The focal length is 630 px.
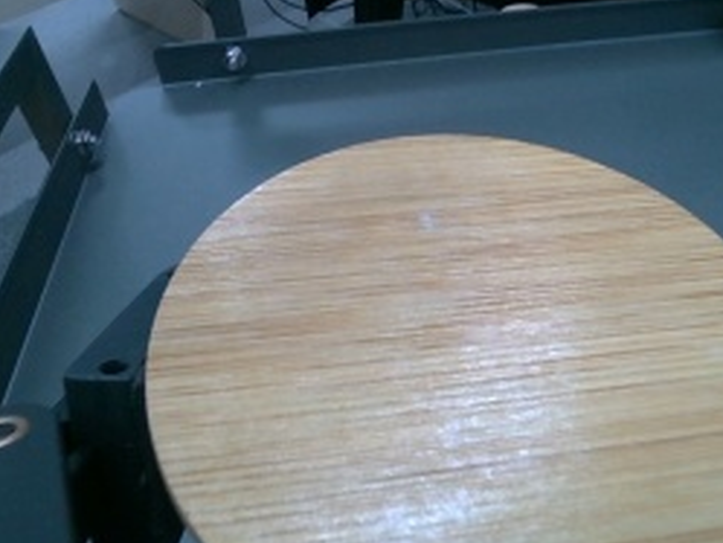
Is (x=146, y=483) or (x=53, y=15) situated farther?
(x=53, y=15)

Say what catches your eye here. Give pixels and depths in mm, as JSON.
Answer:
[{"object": "tray floor", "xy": [634, 111], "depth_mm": 251}, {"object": "bamboo lid", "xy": [483, 373], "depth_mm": 67}]

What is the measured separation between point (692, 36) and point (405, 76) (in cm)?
13.8

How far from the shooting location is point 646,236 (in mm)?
81

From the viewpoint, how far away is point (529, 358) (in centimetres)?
6.8

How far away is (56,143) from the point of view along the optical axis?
237 millimetres

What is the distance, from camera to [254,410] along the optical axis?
0.209 ft

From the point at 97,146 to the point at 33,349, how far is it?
0.311ft

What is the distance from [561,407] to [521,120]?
20.9cm

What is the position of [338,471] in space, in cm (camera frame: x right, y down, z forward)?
(-0.2, 1.9, 5.9)

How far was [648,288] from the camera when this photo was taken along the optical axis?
7.5 centimetres

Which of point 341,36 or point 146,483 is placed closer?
point 146,483

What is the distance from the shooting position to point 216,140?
0.853 ft

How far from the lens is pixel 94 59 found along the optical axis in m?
1.788

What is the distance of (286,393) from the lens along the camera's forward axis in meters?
0.065

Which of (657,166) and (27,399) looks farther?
(657,166)

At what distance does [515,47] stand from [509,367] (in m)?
0.260

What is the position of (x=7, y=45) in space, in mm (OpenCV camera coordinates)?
(-122, -78, 215)
